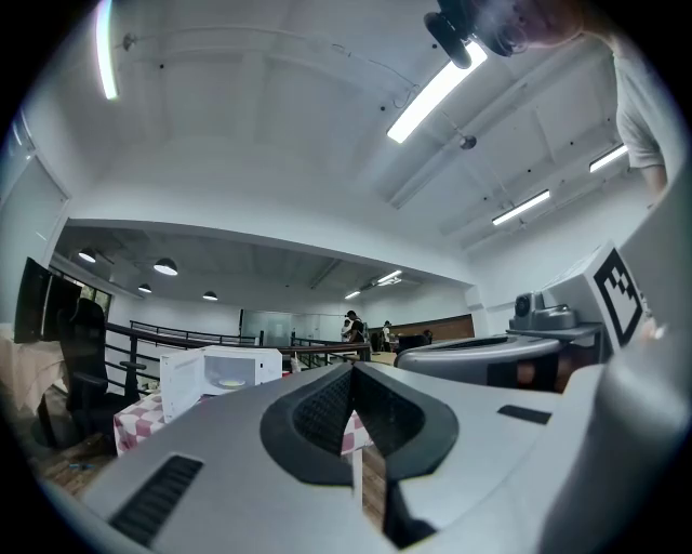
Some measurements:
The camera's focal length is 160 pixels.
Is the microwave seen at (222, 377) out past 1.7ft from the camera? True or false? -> true
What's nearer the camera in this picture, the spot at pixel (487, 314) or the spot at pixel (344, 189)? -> spot at pixel (344, 189)
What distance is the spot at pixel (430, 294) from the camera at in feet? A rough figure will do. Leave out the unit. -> 17
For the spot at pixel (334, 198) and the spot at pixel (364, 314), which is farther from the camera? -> spot at pixel (364, 314)
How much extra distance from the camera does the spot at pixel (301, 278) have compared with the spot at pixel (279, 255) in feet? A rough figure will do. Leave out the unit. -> 5
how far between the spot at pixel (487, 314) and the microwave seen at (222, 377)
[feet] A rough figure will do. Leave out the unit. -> 17
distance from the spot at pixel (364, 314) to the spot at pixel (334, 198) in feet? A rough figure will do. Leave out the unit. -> 18
